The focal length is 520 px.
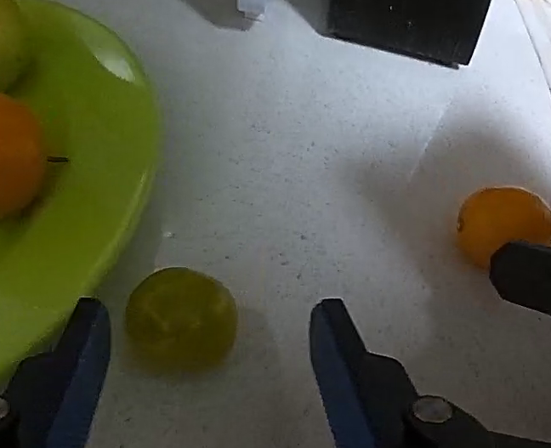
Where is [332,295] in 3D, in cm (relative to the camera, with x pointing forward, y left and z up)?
(16.7, -1.8, -2.3)

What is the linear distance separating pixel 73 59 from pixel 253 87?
0.080 m

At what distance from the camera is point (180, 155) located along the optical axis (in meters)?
0.194

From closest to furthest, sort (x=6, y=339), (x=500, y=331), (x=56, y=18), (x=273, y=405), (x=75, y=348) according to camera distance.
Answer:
(x=75, y=348) < (x=6, y=339) < (x=273, y=405) < (x=500, y=331) < (x=56, y=18)

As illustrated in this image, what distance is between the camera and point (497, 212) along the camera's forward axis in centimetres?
16.7

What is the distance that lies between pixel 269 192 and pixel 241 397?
77 millimetres

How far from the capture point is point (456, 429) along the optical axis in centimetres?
7.6

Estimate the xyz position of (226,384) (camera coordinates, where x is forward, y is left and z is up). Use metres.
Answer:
(0.143, 0.013, -0.045)

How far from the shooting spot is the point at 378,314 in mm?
165

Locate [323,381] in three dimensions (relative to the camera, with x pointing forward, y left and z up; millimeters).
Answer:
(110, -11, -34)

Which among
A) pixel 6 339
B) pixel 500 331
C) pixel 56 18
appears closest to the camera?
pixel 6 339

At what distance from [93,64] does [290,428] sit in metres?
0.154

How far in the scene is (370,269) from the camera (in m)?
0.175

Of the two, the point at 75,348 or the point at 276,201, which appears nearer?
the point at 75,348

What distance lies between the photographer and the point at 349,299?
0.167 metres

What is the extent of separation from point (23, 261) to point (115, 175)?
4.0 cm

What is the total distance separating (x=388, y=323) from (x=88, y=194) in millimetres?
103

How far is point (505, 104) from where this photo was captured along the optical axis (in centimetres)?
25.3

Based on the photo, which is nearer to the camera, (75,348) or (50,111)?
(75,348)

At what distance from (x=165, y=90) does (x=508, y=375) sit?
0.576 feet

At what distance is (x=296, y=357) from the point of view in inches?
5.95

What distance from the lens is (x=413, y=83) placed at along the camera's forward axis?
0.250 metres

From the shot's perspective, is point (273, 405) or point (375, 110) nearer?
point (273, 405)
